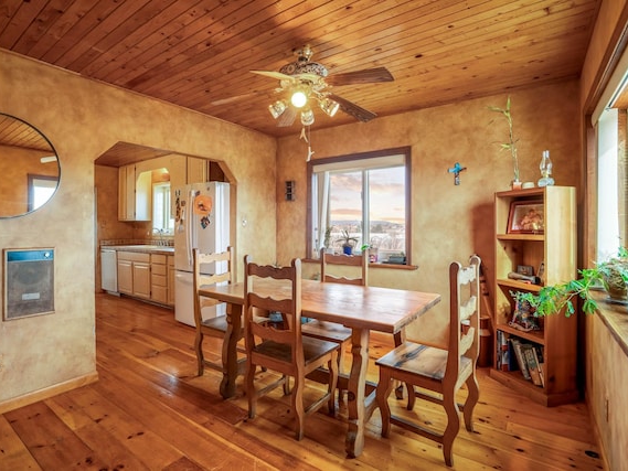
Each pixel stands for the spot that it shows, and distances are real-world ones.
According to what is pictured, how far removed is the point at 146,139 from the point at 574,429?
3.84 meters

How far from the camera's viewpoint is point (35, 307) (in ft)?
7.95

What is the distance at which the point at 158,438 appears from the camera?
6.57ft

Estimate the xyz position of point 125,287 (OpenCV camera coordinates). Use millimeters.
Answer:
(-3165, 870, 5679)

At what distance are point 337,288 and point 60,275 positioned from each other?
6.88 feet

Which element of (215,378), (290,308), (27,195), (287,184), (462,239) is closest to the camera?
(290,308)

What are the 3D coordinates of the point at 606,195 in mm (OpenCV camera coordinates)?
(1885, -256, 2297)

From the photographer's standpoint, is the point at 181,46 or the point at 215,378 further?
the point at 215,378

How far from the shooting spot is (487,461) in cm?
184

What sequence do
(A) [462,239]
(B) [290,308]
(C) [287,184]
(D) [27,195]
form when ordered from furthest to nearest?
(C) [287,184] → (A) [462,239] → (D) [27,195] → (B) [290,308]

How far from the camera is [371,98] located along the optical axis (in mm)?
3237

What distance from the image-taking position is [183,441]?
1.98m

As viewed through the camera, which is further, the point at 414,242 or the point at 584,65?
the point at 414,242

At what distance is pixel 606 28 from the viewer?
1.78 meters

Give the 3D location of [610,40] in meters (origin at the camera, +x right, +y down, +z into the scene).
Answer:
(1.40, -0.92, 1.68)

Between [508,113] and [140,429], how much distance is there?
3546 mm

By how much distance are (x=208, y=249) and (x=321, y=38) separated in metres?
2.69

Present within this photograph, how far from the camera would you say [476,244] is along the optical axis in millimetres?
3315

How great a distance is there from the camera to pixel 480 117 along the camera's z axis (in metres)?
3.23

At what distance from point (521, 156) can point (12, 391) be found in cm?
432

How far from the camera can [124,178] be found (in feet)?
20.6

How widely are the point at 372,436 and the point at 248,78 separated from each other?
270 cm

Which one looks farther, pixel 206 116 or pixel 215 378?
pixel 206 116
